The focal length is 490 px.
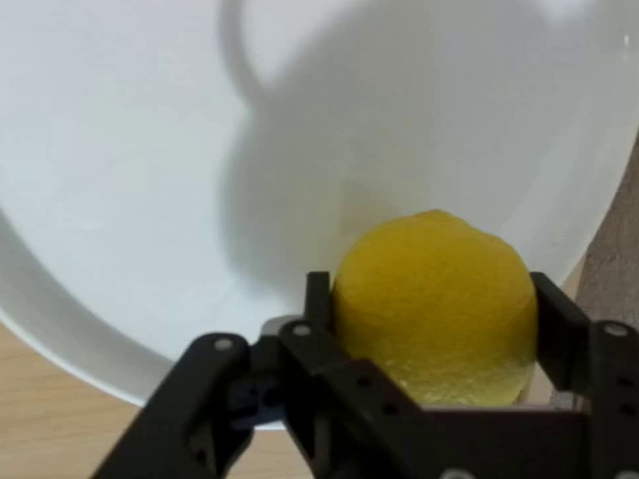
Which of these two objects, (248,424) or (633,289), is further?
(633,289)

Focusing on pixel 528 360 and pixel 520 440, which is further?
pixel 528 360

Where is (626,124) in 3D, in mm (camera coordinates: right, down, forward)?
(129, -48, 200)

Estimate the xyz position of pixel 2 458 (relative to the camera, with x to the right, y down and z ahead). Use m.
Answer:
(-0.105, 0.073, 0.168)

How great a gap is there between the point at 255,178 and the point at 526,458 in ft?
0.40

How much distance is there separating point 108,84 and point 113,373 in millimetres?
89

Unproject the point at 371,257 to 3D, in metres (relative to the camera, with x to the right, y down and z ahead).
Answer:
(0.016, 0.005, 0.146)

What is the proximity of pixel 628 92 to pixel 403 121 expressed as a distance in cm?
9.9

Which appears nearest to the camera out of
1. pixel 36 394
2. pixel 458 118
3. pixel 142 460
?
pixel 142 460

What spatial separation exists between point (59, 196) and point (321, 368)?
10.2 centimetres

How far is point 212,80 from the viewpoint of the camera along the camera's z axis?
6.19 inches

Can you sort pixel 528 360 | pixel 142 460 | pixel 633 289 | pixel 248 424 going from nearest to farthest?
pixel 142 460
pixel 248 424
pixel 528 360
pixel 633 289

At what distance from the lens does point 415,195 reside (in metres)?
0.19

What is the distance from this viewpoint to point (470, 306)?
13.4cm

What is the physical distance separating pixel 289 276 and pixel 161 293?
0.04 metres

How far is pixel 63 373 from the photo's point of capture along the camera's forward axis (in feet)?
0.55

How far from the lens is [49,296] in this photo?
15.2cm

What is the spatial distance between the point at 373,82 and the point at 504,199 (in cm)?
8.0

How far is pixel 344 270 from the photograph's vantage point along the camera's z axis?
149 mm

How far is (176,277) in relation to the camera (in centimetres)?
16.9

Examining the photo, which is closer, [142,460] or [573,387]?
[142,460]

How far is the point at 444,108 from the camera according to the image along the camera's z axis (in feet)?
0.61

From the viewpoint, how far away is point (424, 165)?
0.19 metres
